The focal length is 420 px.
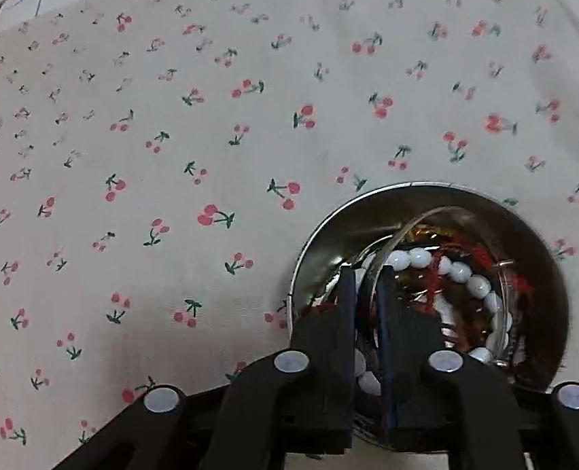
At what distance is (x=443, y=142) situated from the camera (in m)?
0.200

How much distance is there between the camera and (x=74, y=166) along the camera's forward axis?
22.5cm

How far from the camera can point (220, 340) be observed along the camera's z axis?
0.172m

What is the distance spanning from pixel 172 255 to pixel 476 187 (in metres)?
0.148

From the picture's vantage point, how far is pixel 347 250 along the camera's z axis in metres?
0.152

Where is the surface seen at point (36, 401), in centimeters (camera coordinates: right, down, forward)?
(-12.4, 8.3, 16.5)

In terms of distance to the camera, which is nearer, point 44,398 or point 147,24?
point 44,398

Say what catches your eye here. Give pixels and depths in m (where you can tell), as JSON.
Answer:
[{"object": "thin wire bangle", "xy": [433, 217]}, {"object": "round metal tin", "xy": [555, 295], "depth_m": 0.124}]

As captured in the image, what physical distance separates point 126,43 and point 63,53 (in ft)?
0.223

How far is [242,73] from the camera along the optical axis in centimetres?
23.0

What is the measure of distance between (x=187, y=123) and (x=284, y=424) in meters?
0.185

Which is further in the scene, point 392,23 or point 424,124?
point 392,23

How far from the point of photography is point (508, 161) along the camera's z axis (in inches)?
7.42

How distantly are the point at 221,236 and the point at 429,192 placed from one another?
0.309 ft

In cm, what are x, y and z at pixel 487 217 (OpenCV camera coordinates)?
(7.3, -0.5, 14.3)

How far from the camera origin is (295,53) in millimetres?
229

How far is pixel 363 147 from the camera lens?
0.204 meters

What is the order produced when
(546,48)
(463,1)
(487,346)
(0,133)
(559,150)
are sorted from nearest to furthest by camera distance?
(487,346)
(559,150)
(546,48)
(463,1)
(0,133)
